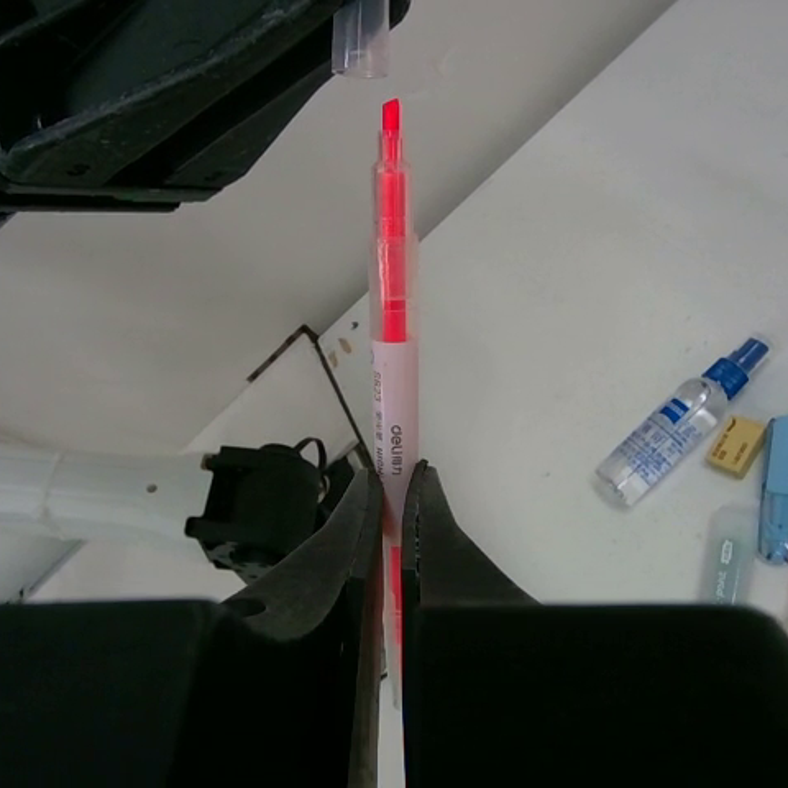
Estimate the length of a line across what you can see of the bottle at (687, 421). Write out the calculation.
True size ~ 3.0 cm
Edges: (667, 400), (702, 437)
Size in pixels = sqrt((702 - 667)**2 + (437 - 400)**2) = 51 px
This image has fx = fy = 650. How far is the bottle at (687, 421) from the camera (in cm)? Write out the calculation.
Distance from the camera = focal length * true size / size in pixels = 650 * 3.0 / 51 = 38.2 cm
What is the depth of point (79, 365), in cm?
65.3
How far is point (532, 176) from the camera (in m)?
0.628
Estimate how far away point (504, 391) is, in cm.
51.8
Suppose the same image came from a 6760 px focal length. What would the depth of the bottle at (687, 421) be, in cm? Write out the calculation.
Distance from the camera = focal length * true size / size in pixels = 6760 * 3.0 / 51 = 397.6 cm
